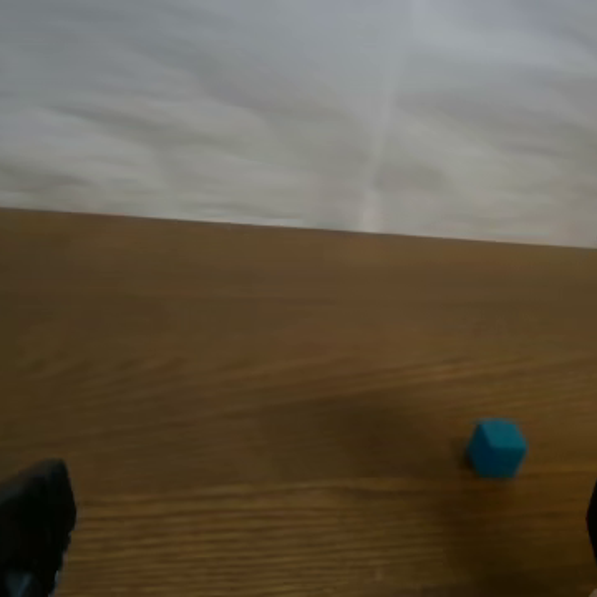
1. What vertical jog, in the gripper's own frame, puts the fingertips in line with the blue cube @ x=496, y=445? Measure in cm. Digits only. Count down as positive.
16.3
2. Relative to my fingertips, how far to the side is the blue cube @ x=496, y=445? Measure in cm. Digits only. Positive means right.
9.8
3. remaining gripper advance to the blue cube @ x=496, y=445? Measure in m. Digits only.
0.203
